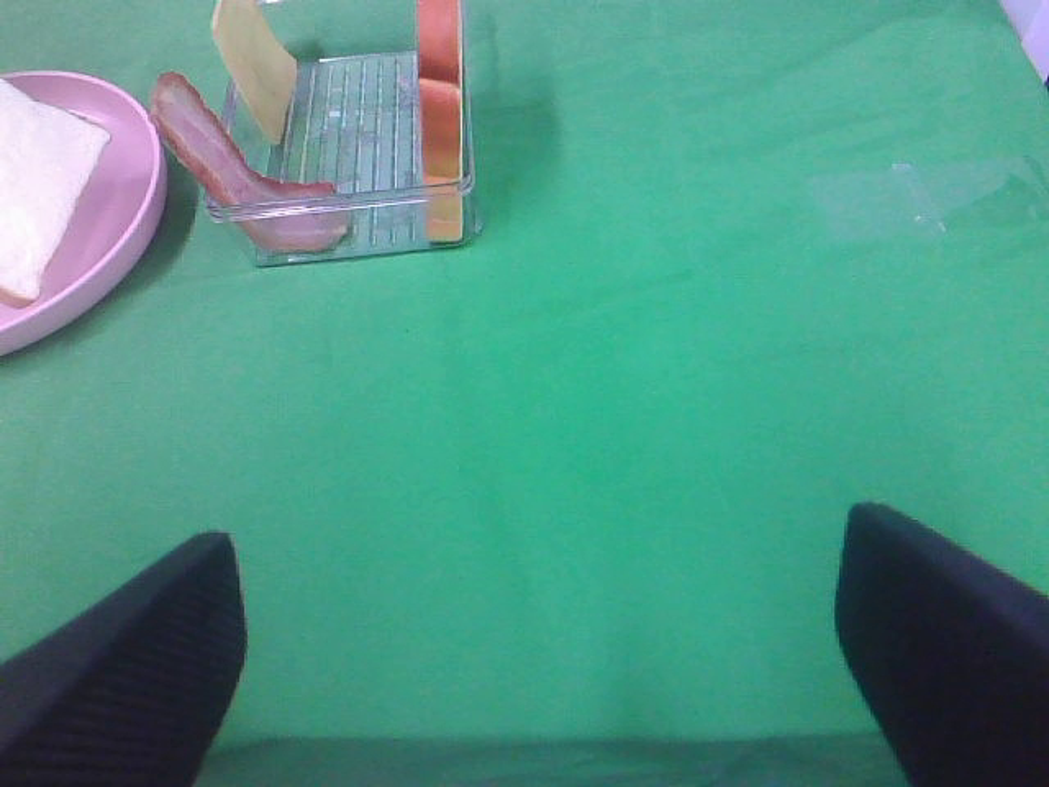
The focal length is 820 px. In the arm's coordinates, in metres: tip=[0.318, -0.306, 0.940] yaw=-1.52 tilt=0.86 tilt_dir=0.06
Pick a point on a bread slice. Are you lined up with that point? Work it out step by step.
Bread slice: at (49, 148)
Going straight down, the gripper lands at: (518, 715)
Offset right in the image ≈ -0.255 m
Offset up in the image ≈ 0.292 m
Image right, in the arm's axes = (cos(yaw), sin(yaw)) = (cos(-1.52), sin(-1.52)) = (0.051, -0.999)
Image up, in the arm's axes = (-sin(yaw), cos(yaw)) = (0.999, 0.051)
Move = offset right × image right + offset up × image up = -0.255 × (0.051, -0.999) + 0.292 × (0.999, 0.051) = (0.279, 0.270) m
Target = tip + move = (0.318, -0.306) + (0.279, 0.270) = (0.597, -0.036) m
Length of the move = √(0.279² + 0.270²) = 0.388 m
Lined up (within 0.02 m)? 0.388 ≥ 0.02, so no
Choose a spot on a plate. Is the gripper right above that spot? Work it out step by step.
Plate: at (118, 212)
Going straight down, the gripper lands at: (518, 715)
Offset right in the image ≈ -0.218 m
Offset up in the image ≈ 0.261 m
Image right, in the arm's axes = (cos(yaw), sin(yaw)) = (cos(-1.52), sin(-1.52)) = (0.051, -0.999)
Image up, in the arm's axes = (-sin(yaw), cos(yaw)) = (0.999, 0.051)
Move = offset right × image right + offset up × image up = -0.218 × (0.051, -0.999) + 0.261 × (0.999, 0.051) = (0.250, 0.231) m
Target = tip + move = (0.318, -0.306) + (0.250, 0.231) = (0.568, -0.075) m
Length of the move = √(0.250² + 0.231²) = 0.340 m
Lined up (within 0.02 m)? 0.340 ≥ 0.02, so no
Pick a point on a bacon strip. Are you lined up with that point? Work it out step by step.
Bacon strip: at (194, 135)
Going straight down, the gripper lands at: (518, 715)
Offset right in the image ≈ -0.151 m
Offset up in the image ≈ 0.251 m
Image right, in the arm's axes = (cos(yaw), sin(yaw)) = (cos(-1.52), sin(-1.52)) = (0.051, -0.999)
Image up, in the arm's axes = (-sin(yaw), cos(yaw)) = (0.999, 0.051)
Move = offset right × image right + offset up × image up = -0.151 × (0.051, -0.999) + 0.251 × (0.999, 0.051) = (0.243, 0.164) m
Target = tip + move = (0.318, -0.306) + (0.243, 0.164) = (0.561, -0.142) m
Length of the move = √(0.243² + 0.164²) = 0.293 m
Lined up (within 0.02 m)? 0.293 ≥ 0.02, so no
